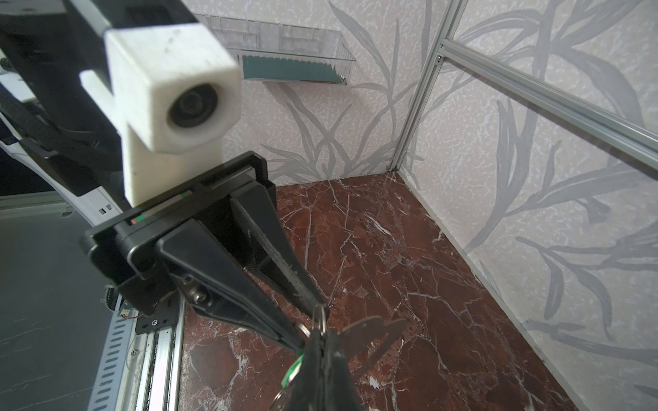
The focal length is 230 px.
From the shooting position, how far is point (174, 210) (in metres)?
0.121

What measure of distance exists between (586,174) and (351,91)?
54.8 cm

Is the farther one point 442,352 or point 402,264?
point 402,264

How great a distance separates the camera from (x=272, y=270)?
154 millimetres

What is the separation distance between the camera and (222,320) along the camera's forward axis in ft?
0.441

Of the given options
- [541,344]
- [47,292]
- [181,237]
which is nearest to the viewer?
[181,237]

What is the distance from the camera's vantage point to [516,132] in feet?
1.713

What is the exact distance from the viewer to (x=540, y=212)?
19.65 inches

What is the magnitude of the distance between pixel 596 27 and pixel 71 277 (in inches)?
43.24

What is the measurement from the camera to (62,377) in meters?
0.393

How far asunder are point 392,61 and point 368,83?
0.270ft

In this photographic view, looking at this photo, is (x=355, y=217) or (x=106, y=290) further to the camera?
(x=355, y=217)

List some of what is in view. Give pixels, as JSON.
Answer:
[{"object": "flat grey key", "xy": [370, 329]}]

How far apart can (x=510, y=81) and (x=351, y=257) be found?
20.29 inches

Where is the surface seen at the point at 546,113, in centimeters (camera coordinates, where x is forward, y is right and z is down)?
(46.8, 45.8, -17.9)

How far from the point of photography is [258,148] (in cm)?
73.1

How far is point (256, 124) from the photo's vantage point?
67.8 centimetres

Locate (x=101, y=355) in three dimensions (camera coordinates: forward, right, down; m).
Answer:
(0.419, -0.398, 0.252)
